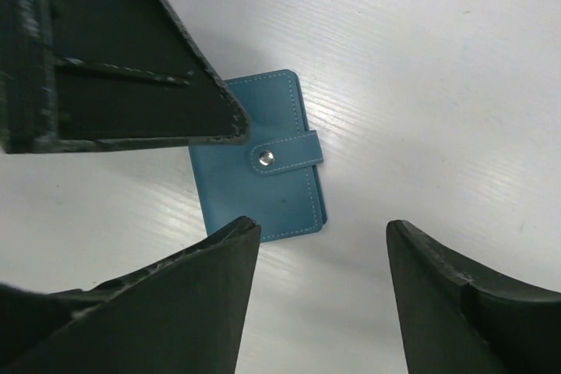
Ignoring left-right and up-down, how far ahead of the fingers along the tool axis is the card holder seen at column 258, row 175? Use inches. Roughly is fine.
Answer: 2 inches
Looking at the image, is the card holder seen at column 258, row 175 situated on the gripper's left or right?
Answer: left
